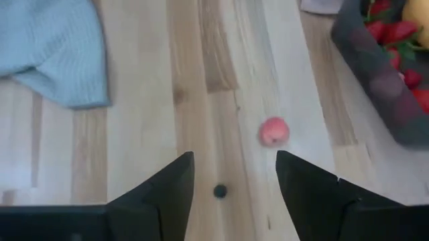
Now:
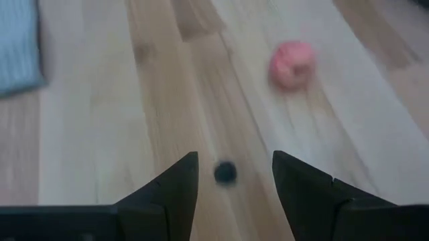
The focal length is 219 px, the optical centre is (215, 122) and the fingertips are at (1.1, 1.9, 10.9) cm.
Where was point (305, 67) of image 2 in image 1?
[280, 139]
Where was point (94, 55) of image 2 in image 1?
[145, 91]
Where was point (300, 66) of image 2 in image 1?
[277, 138]
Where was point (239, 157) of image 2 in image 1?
[231, 181]
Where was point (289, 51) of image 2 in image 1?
[272, 127]
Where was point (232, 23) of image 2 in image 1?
[244, 86]
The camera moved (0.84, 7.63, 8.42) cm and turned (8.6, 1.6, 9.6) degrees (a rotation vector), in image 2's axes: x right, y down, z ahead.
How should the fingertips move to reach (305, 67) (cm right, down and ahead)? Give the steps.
In image 1: (280, 139)
Lens distortion: small
Corrected for the turn = (280, 139) rotated by (-8.6, -1.6, -9.6) degrees = (279, 161)
Disparity in y = 161 - 67 = 94 px
Pixels from centre = 161 - 122 = 39 px
Depth = (focal length * move down - pixels from centre * move ahead) / disparity = (219 * 7.63 - 39 * 8.42) / 94 = (1670.97 - 328.38) / 94 = 1342.59 / 94 = 14.3 cm
Right of the camera = (x - centre x) * depth / focal length = (305 - 215) * 14.3 / 219 = 5.9 cm
Down from the camera = (y - centre y) * depth / focal length = (67 - 122) * 14.3 / 219 = -3.6 cm
From the fingertips = (right, down, depth) - fingertips = (5.9, -3.6, 14.3) - (1.1, 1.9, 10.9) = (4.8, -5.5, 3.4) cm
Is that point where the fingertips would close? no
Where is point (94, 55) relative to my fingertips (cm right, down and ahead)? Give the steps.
In image 1: (145, 91)
Lens distortion: small
Corrected for the turn = (145, 91) rotated by (-8.6, -1.6, -9.6) degrees = (137, 136)
Disparity in y = 136 - 55 = 81 px
Pixels from centre = 136 - 122 = 14 px
Depth = (focal length * move down - pixels from centre * move ahead) / disparity = (219 * 7.63 - 14 * 8.42) / 81 = (1670.97 - 117.88) / 81 = 1553.09 / 81 = 19.2 cm
Right of the camera = (x - centre x) * depth / focal length = (94 - 215) * 19.2 / 219 = -10.6 cm
Down from the camera = (y - centre y) * depth / focal length = (55 - 122) * 19.2 / 219 = -5.9 cm
From the fingertips = (right, down, depth) - fingertips = (-10.6, -5.9, 19.2) - (1.1, 1.9, 10.9) = (-11.7, -7.8, 8.3) cm
Is that point where the fingertips would close? no
